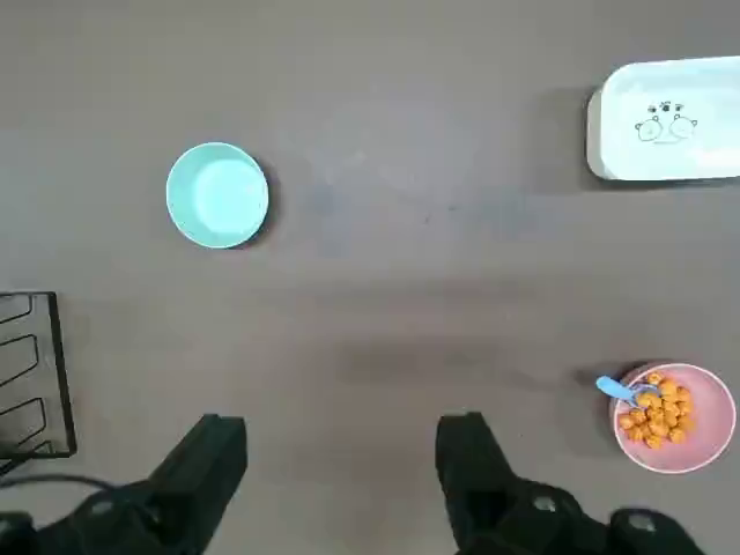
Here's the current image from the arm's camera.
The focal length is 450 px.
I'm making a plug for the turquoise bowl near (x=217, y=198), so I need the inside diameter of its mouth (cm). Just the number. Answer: 11.2
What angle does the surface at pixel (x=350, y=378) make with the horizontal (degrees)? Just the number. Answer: 0
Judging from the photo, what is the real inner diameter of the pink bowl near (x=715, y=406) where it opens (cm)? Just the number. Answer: 12.8
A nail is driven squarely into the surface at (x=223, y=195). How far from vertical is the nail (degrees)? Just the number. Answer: 1
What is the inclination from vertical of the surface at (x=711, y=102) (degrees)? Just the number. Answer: 88
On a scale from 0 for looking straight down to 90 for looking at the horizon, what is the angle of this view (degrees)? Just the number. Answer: 8
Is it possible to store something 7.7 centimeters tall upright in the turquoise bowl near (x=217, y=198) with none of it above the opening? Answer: no
